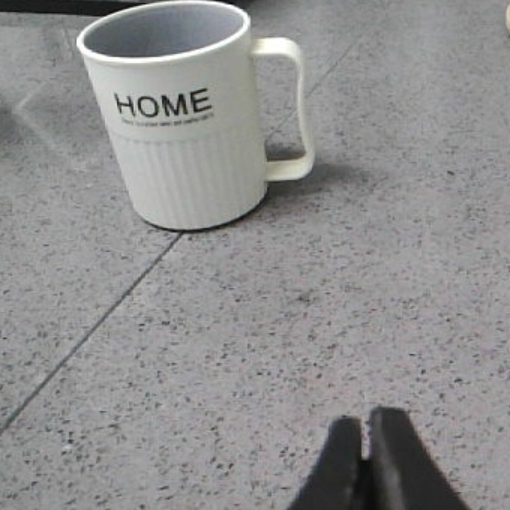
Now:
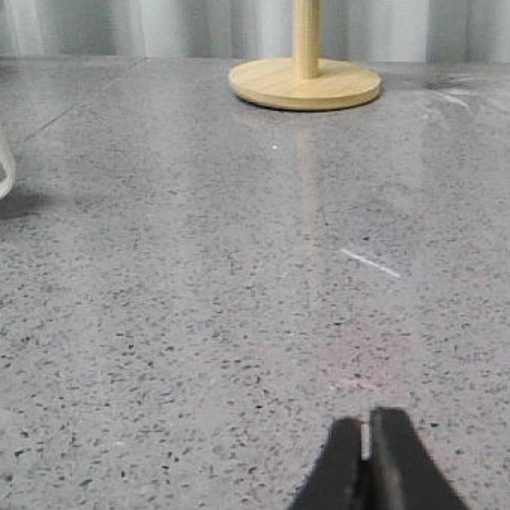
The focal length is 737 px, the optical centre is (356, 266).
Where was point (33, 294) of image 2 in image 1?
[334, 293]
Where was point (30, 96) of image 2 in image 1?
[311, 29]
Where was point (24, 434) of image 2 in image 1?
hidden
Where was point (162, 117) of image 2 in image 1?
[437, 65]
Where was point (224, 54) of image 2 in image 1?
out of view
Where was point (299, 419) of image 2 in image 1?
out of view
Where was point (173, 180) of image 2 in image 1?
[451, 157]
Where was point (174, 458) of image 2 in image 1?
out of view
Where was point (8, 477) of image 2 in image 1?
hidden
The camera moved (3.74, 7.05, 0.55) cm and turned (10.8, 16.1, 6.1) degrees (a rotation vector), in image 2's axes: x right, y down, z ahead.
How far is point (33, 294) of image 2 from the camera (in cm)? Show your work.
In image 1: (334, 293)
Lens distortion: small
Corrected for the turn = (334, 293) rotated by (-10.8, -16.1, -6.1) degrees = (127, 454)
Shift in y = 454 − 294 = 160 px
Pixels from centre = 454 − 266 = 188 px
Depth = (focal length × move down − pixels from centre × move ahead) / shift = (737 × 7.05 − 188 × 0.55) / 160 = (5195.85 − 103.4) / 160 = 5092.45 / 160 = 31.8 cm
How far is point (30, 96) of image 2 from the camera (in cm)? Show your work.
In image 1: (311, 29)
Lens distortion: small
Corrected for the turn = (311, 29) rotated by (-10.8, -16.1, -6.1) degrees = (81, 183)
Shift in y = 183 − 96 = 87 px
Pixels from centre = 183 − 266 = -83 px
Depth = (focal length × move down − pixels from centre × move ahead) / shift = (737 × 7.05 − (-83) × 0.55) / 87 = (5195.85 − (-45.65)) / 87 = 5241.5 / 87 = 60.2 cm
